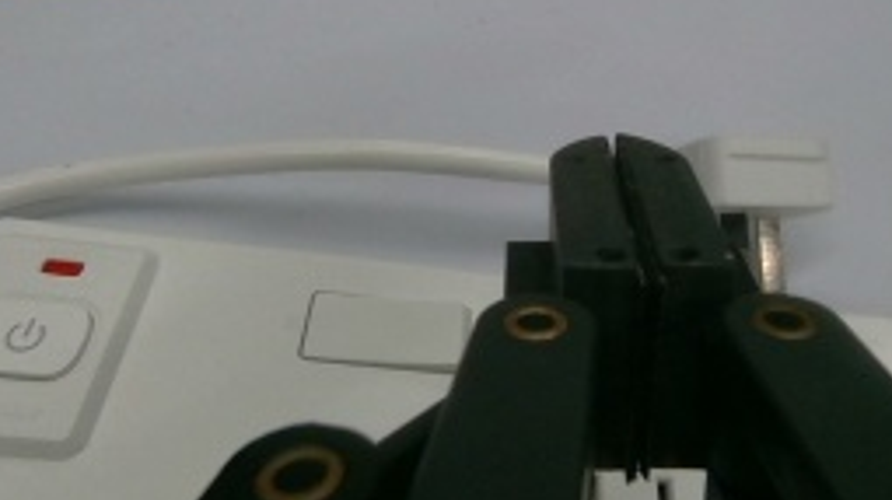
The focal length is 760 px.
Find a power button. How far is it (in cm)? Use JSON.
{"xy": [29, 330], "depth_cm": 12.4}
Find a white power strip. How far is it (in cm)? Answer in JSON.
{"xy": [117, 351], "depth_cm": 12.7}
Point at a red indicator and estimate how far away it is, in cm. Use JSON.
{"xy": [54, 267], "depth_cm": 13.2}
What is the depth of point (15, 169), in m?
0.175
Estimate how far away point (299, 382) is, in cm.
13.0
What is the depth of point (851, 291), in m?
0.197
